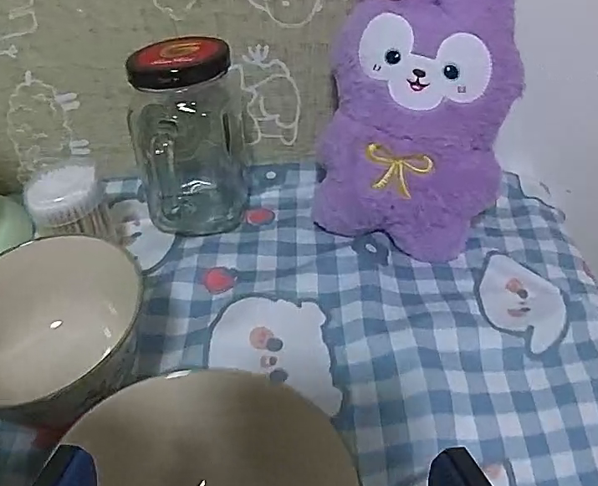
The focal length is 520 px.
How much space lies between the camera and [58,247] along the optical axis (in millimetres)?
290

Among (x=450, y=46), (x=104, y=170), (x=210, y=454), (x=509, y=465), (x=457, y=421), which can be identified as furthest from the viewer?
(x=104, y=170)

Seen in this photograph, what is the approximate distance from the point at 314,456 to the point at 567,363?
19.8cm

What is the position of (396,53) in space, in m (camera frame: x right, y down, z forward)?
(0.066, -0.128, 0.326)

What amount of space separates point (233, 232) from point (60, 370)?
178 millimetres

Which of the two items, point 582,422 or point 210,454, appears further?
point 582,422

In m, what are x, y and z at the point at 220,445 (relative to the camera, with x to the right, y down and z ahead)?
(-0.034, 0.087, 0.208)

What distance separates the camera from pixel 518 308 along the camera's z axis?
32.8 centimetres

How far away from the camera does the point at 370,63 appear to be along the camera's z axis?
0.336 meters

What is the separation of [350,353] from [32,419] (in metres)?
0.186

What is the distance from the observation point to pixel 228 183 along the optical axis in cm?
37.8

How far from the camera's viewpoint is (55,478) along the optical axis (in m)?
0.087

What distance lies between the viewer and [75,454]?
97 millimetres

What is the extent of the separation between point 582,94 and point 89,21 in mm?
436

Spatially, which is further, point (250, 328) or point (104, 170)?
point (104, 170)

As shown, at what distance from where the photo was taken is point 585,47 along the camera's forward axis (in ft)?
1.286

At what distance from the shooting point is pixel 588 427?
10.26 inches

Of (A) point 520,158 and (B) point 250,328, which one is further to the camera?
(A) point 520,158

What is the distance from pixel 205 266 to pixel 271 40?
0.189 metres

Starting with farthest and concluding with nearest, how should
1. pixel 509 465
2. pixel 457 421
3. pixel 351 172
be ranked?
pixel 351 172 → pixel 457 421 → pixel 509 465

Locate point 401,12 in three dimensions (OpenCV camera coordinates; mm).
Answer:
(71, -159, 325)

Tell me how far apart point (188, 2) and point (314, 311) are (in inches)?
10.12

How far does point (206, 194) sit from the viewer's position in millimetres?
370
